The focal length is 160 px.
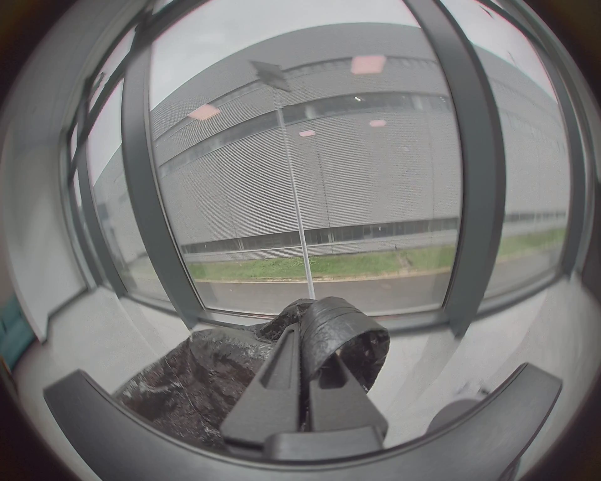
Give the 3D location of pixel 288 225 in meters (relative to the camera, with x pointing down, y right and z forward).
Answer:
(-0.063, -0.047, 0.641)

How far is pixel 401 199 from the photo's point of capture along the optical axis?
1.680 ft

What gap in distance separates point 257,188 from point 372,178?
1.362 feet

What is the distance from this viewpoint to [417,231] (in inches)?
21.58

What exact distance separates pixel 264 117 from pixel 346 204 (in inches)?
16.37

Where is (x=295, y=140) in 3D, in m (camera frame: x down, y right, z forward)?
(-0.332, -0.015, 0.482)

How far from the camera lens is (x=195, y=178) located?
59.4 centimetres

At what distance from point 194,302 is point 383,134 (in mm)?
1228

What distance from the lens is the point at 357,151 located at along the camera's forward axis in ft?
1.543

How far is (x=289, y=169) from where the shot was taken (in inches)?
21.18

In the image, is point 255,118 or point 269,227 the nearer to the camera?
point 255,118

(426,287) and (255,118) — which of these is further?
(426,287)

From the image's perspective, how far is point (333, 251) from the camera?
657 millimetres

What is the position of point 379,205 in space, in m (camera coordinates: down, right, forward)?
(-0.126, 0.285, 0.538)

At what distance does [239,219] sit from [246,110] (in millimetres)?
420

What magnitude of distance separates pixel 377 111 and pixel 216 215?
73.2 centimetres

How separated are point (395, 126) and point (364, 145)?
0.128m

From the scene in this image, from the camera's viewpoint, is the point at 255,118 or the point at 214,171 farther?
the point at 214,171

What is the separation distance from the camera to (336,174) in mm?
520

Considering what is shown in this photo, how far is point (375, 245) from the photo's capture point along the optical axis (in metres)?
0.605

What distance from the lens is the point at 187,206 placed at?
669mm
